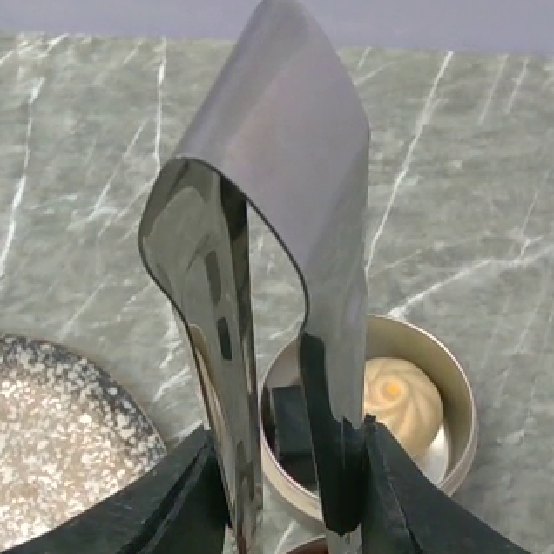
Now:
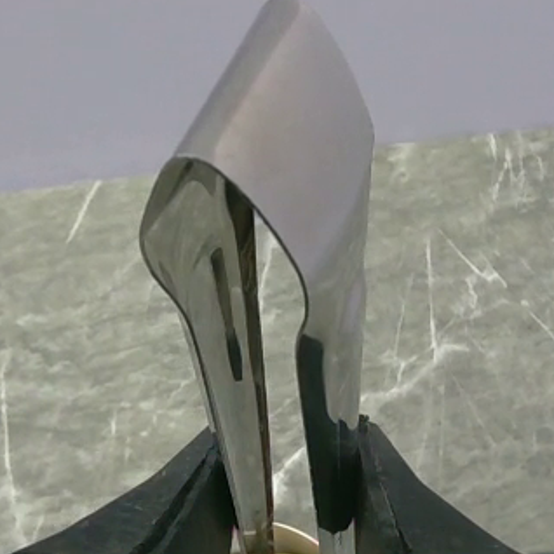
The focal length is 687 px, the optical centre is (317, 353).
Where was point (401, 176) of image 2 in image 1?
[553, 85]
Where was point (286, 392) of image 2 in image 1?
[418, 244]
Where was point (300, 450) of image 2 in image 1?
[423, 292]
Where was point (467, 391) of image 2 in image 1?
out of view
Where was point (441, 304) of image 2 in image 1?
out of view
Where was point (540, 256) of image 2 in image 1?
out of view
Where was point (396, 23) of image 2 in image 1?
out of view
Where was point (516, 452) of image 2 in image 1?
out of view
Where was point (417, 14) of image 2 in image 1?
out of view
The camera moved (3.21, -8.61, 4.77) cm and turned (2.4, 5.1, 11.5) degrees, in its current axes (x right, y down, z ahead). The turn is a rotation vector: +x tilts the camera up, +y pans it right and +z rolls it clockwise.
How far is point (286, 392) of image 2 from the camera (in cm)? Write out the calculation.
In image 1: (418, 244)
Lens distortion: small
With the camera's turn undone = (418, 244) rotated by (-2.4, -5.1, -11.5) degrees = (336, 262)
Disparity in y = 262 − 392 = -130 px
Pixels from centre = 262 − 353 = -91 px
Depth = (focal length × move down − pixels from centre × move ahead) / disparity = (687 × (-8.61) − (-91) × 4.77) / (-130) = (-5915.07 − (-434.07)) / (-130) = -5481 / (-130) = 42.2 cm
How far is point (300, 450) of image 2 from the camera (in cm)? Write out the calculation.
In image 1: (423, 292)
Lens distortion: small
With the camera's turn undone = (423, 292) rotated by (-2.4, -5.1, -11.5) degrees = (350, 308)
Disparity in y = 308 − 450 = -142 px
Pixels from centre = 308 − 353 = -45 px
Depth = (focal length × move down − pixels from centre × move ahead) / disparity = (687 × (-8.61) − (-45) × 4.77) / (-142) = (-5915.07 − (-214.65)) / (-142) = -5700.42 / (-142) = 40.1 cm
